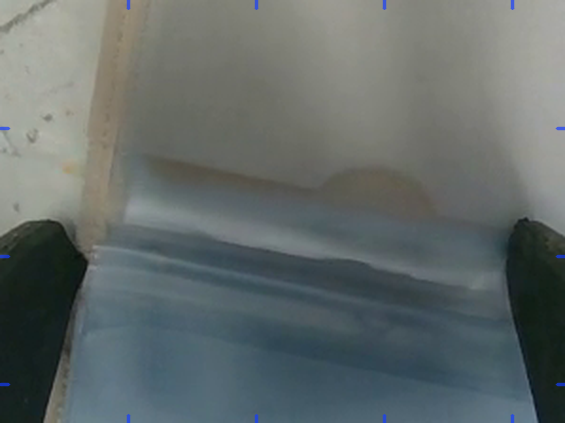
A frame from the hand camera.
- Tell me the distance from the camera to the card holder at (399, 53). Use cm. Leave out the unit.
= 14.2
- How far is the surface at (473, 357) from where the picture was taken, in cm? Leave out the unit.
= 15.7
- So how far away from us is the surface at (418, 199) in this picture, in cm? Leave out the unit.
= 14.9
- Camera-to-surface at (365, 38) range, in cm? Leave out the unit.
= 14.1
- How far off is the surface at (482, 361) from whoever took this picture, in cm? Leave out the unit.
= 15.7
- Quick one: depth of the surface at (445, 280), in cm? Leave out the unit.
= 15.3
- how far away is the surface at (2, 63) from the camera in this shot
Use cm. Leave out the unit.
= 14.6
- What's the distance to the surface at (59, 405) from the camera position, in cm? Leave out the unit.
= 16.5
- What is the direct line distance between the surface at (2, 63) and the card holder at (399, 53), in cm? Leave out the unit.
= 7.1
